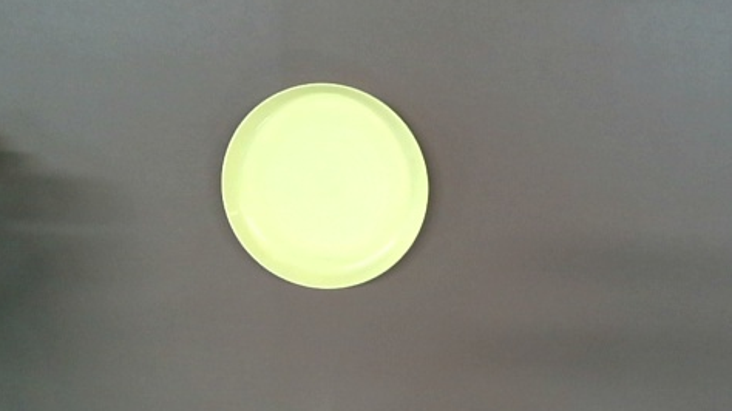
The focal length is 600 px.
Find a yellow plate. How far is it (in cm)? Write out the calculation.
Pixel: (325, 169)
Endpoints: (251, 112), (398, 259)
Size in pixels = √((398 − 251)² + (259 − 112)²) = 208 px
Real size ≈ 18.5 cm
Depth = focal length × real size ÷ size in pixels = 600 × 18.5 ÷ 208 = 53.4 cm
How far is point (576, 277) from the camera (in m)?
0.57
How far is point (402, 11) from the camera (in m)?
0.51
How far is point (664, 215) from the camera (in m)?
0.55
